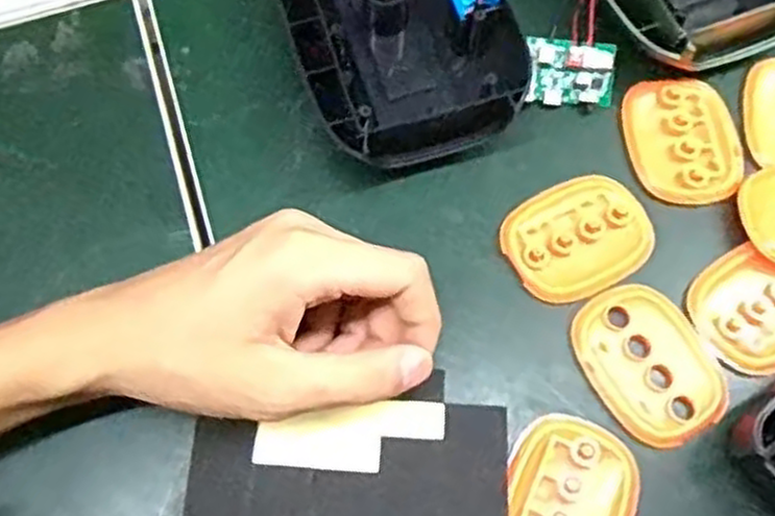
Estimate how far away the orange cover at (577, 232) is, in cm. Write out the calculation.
Edge pixels: (513, 271), (643, 205)
Real size ≈ 6.3 cm
Size in pixels = sqrt((643 - 513)^2 + (271 - 205)^2) = 146 px
Focal length ≈ 780 px
Distance = focal length * real size / size in pixels = 780 * 6.3 / 146 = 33.7 cm
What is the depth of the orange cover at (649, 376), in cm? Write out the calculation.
Edge pixels: (596, 295), (697, 435)
Real size ≈ 7.0 cm
Size in pixels = sqrt((697 - 596)^2 + (435 - 295)^2) = 173 px
Distance = focal length * real size / size in pixels = 780 * 7.0 / 173 = 31.6 cm
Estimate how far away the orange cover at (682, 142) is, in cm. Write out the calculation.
Edge pixels: (682, 78), (682, 207)
Real size ≈ 5.8 cm
Size in pixels = 207 - 78 = 129 px
Distance = focal length * real size / size in pixels = 780 * 5.8 / 129 = 35.1 cm
